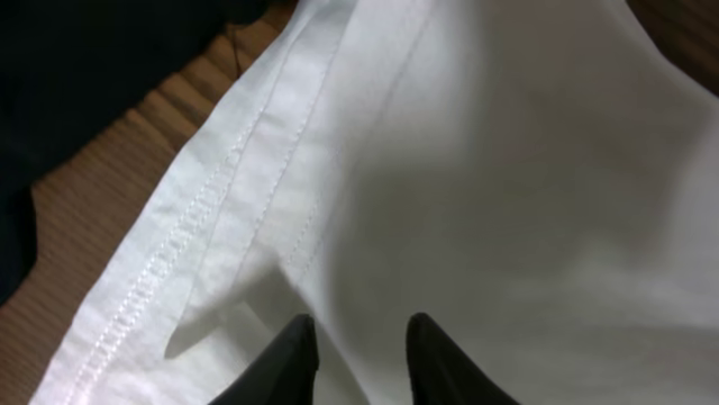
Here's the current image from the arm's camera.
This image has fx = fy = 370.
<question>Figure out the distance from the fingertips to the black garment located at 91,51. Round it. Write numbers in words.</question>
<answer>five inches</answer>
